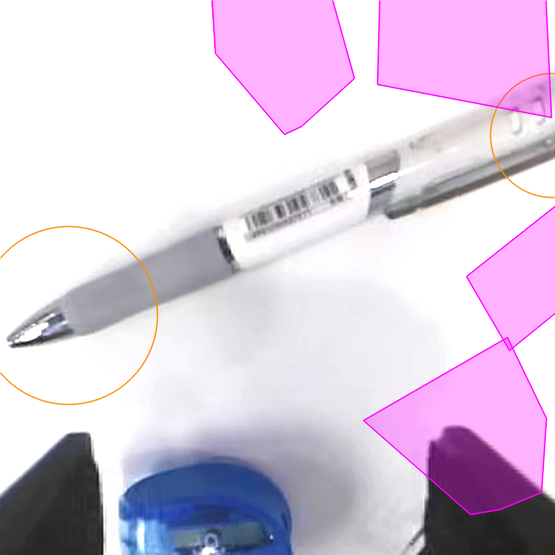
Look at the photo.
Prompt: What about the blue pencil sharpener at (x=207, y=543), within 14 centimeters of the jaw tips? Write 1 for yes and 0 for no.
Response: 1

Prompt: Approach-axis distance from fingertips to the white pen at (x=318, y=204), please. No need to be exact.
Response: Around 5 centimeters forward.

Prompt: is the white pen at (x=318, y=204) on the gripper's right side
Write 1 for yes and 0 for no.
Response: 1

